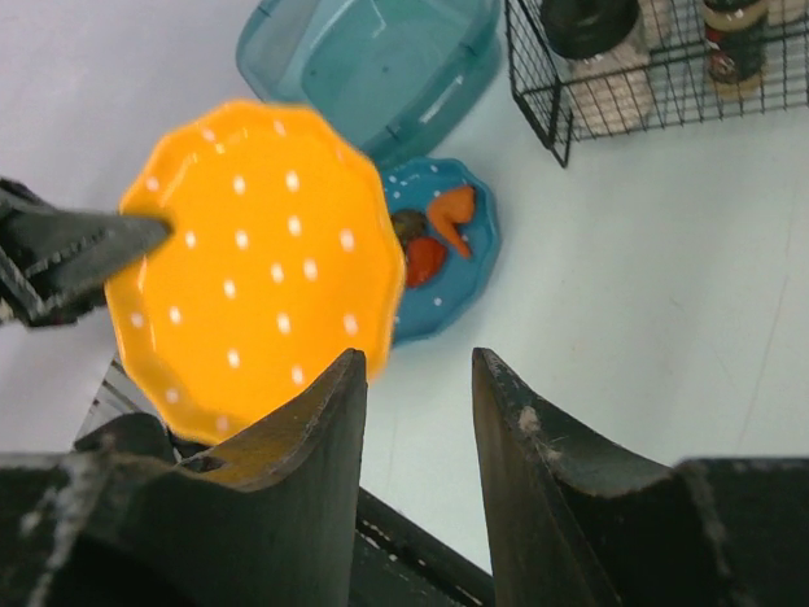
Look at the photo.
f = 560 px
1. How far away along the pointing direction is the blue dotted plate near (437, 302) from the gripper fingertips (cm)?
Around 24.2 centimeters forward.
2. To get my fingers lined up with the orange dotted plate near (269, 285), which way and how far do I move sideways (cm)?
Something like 8.7 centimeters to the left.
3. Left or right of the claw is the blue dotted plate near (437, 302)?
Right.
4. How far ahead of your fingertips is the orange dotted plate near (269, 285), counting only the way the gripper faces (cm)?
12.6 centimeters or so.
